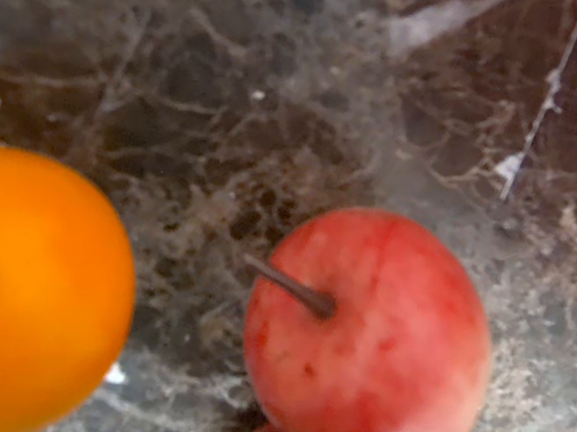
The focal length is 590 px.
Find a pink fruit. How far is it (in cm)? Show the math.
Position in the image: (372, 379)
Edges: (261, 280), (479, 410)
Size in pixels = √((479 − 261)² + (410 − 280)²) = 254 px
Actual size ≈ 3.3 cm
Distance = focal length × actual size / size in pixels = 590 × 3.3 / 254 = 7.7 cm
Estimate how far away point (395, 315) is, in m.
0.075
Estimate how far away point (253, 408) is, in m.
0.117
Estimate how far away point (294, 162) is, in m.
0.093
